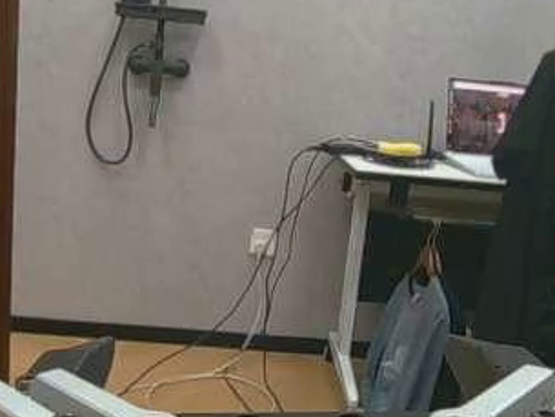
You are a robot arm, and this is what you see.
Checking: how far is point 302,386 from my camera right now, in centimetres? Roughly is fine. 230 cm
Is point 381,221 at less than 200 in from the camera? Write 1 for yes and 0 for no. 1
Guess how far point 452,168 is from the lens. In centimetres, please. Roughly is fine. 208 cm
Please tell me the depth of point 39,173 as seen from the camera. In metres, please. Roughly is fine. 2.34 m
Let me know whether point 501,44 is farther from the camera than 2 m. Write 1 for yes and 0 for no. 1
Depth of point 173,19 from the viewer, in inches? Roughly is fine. 85 in
